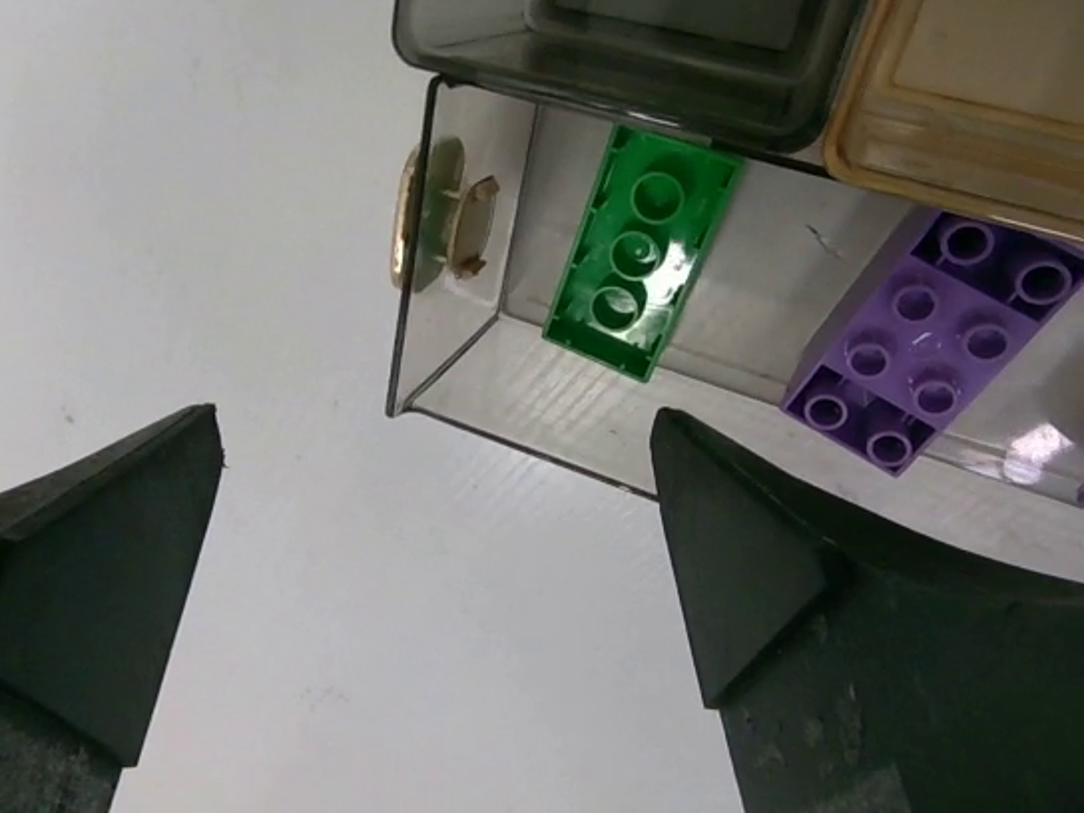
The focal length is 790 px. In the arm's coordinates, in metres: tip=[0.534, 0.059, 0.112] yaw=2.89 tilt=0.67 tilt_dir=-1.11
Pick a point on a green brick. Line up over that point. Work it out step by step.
Green brick: at (660, 194)
Where the gripper would land: (576, 303)
Error right in the image ≈ 0.021 m
Error up in the image ≈ 0.032 m
Image right, in the arm's axes = (cos(yaw), sin(yaw)) = (cos(2.89), sin(2.89)) = (-0.969, 0.249)
Image up, in the arm's axes = (-sin(yaw), cos(yaw)) = (-0.249, -0.969)
Move = error right × image right + error up × image up = 0.021 × (-0.969, 0.249) + 0.032 × (-0.249, -0.969) = (-0.028, -0.026) m
New position = tip + move = (0.534, 0.059) + (-0.028, -0.026) = (0.506, 0.033) m
Length of the move = √((-0.028)² + (-0.026)²) = 0.038 m
Lined up before the move (within 0.02 m)? 0.038 ≥ 0.02, so no
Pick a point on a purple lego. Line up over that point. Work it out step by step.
Purple lego: at (957, 293)
Where the gripper would land: (576, 303)
Error right in the image ≈ 0.087 m
Error up in the image ≈ 0.018 m
Image right, in the arm's axes = (cos(yaw), sin(yaw)) = (cos(2.89), sin(2.89)) = (-0.969, 0.249)
Image up, in the arm's axes = (-sin(yaw), cos(yaw)) = (-0.249, -0.969)
Move = error right × image right + error up × image up = 0.087 × (-0.969, 0.249) + 0.018 × (-0.249, -0.969) = (-0.089, 0.004) m
New position = tip + move = (0.534, 0.059) + (-0.089, 0.004) = (0.445, 0.063) m
Length of the move = √((-0.089)² + 0.004²) = 0.089 m
Lined up before the move (within 0.02 m)? 0.089 ≥ 0.02, so no
